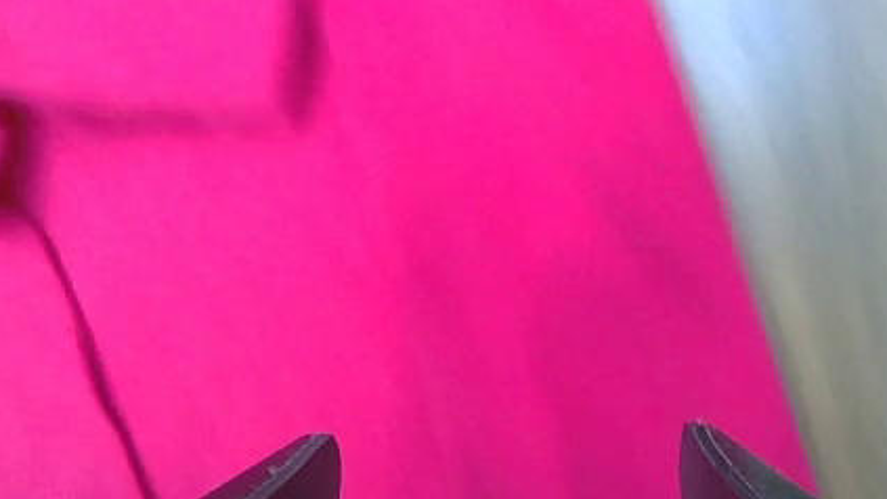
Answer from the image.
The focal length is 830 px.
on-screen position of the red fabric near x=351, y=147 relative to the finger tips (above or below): above
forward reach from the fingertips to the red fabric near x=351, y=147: 3.7 in
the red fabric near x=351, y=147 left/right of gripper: left
